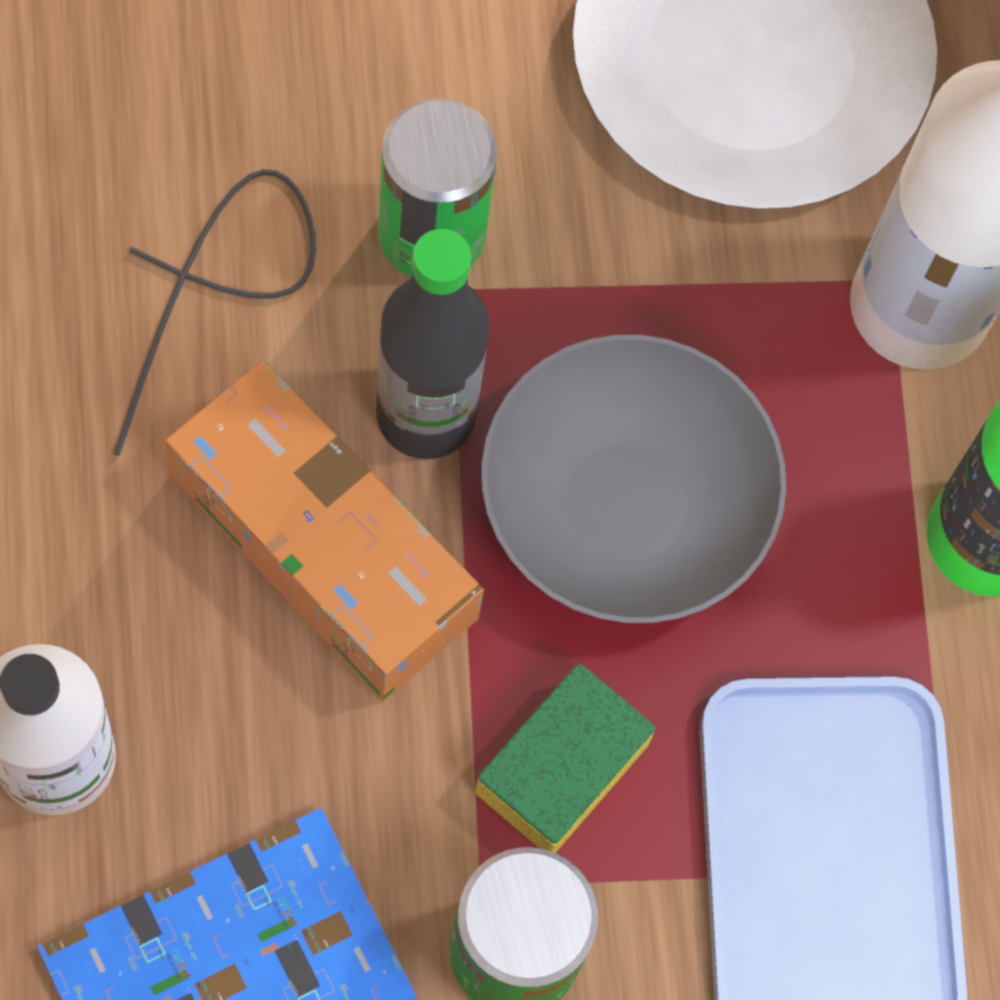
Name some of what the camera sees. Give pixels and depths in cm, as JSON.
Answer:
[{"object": "can", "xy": [523, 927], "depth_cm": 149.6}]

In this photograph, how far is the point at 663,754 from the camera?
164.5 centimetres

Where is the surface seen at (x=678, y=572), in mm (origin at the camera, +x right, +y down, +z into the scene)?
(105, 43, 1672)

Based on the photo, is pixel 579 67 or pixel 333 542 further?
pixel 579 67

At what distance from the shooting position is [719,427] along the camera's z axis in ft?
5.545

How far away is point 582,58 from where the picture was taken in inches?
69.41

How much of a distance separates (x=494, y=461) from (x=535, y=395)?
0.165 ft

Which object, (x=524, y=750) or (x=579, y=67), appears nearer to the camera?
(x=524, y=750)

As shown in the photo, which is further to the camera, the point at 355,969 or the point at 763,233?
the point at 763,233

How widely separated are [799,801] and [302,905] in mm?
291

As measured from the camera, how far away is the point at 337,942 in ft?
5.212

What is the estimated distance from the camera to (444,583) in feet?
5.271

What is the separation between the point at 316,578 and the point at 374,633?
4.6 centimetres

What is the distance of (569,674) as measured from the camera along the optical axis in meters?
1.617

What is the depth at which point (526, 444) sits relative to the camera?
66.18 inches

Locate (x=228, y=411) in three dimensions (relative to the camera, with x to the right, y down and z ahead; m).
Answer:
(-0.156, -0.051, 1.632)

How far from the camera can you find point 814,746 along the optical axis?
1649 millimetres

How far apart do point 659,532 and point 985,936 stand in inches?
11.80
